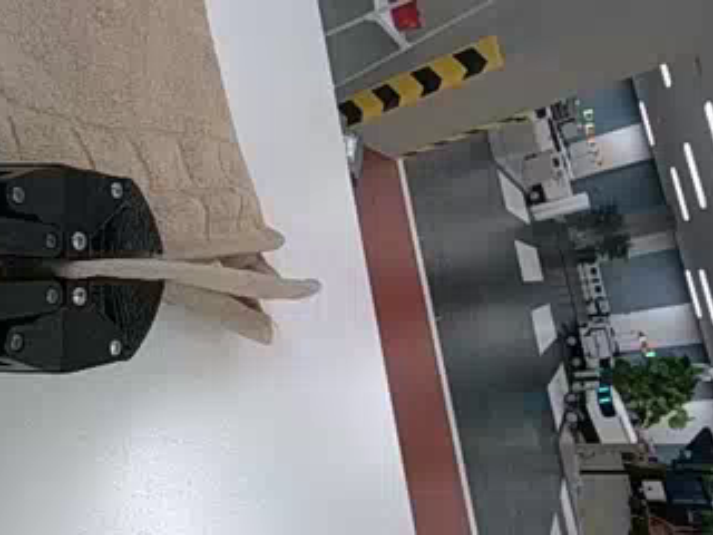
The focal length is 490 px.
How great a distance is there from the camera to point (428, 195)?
350.9cm

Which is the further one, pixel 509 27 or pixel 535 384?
pixel 535 384

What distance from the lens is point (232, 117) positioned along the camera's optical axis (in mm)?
304

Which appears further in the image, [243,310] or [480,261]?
[480,261]

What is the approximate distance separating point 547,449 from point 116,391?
5.643 metres

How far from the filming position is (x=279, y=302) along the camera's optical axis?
0.310 meters

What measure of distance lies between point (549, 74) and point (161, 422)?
2.368 m

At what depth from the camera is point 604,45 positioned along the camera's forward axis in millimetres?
2011

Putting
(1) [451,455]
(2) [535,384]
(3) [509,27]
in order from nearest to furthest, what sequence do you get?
(3) [509,27]
(1) [451,455]
(2) [535,384]

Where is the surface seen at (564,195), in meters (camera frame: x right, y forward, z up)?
(3.552, 8.502, 1.241)

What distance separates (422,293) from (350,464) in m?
2.623

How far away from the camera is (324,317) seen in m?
0.352

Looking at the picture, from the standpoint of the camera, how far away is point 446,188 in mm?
3998

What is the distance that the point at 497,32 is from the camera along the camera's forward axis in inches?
75.22

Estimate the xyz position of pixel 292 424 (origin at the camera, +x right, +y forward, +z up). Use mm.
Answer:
(-39, 296, -97)

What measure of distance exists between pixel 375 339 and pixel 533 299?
260.42 inches

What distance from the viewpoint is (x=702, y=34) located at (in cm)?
210.5
